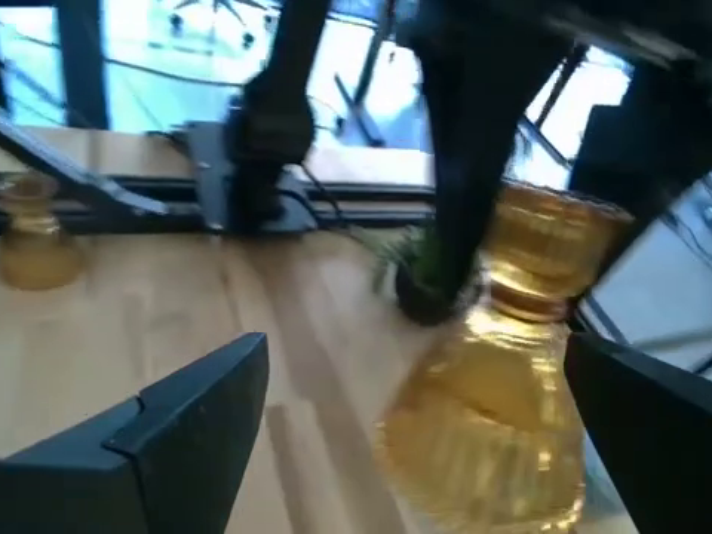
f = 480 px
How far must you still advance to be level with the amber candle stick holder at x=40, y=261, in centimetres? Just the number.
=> 29.7
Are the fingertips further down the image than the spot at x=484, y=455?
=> no
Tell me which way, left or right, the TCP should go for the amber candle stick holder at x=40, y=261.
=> left
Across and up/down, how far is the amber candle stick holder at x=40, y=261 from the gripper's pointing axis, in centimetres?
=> left by 31.1, down by 8.6
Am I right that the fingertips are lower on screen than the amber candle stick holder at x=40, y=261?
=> yes
